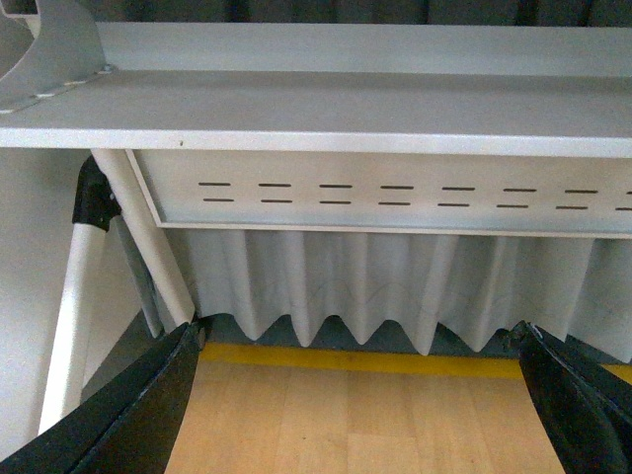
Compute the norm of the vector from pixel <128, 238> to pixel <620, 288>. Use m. approximately 0.859 metres
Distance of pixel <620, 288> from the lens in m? approximately 0.688 metres
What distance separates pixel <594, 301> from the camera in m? approximately 0.667 metres
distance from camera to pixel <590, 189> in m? approximately 0.558 metres
